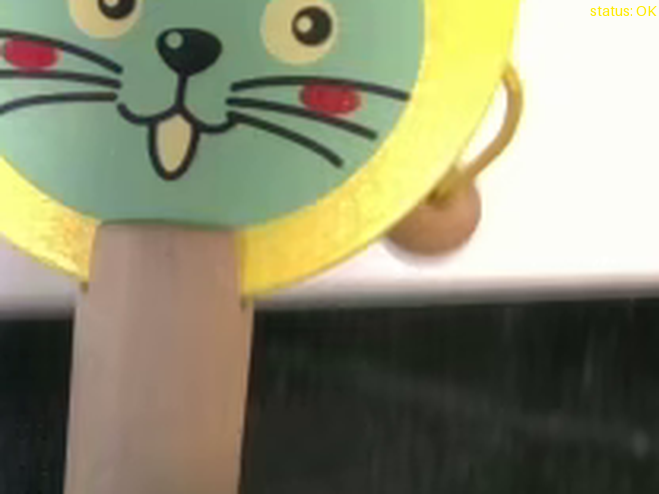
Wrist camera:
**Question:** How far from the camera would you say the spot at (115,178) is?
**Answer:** 8.2 centimetres

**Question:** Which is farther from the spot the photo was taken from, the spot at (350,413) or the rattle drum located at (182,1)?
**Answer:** the spot at (350,413)

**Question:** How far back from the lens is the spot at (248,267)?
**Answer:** 8.5 centimetres

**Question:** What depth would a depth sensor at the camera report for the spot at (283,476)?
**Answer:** 25.2 centimetres

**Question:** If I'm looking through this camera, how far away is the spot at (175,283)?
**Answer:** 8.3 centimetres

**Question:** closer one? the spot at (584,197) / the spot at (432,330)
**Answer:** the spot at (584,197)

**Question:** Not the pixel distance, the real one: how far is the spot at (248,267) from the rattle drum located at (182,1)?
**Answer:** 2.2 centimetres

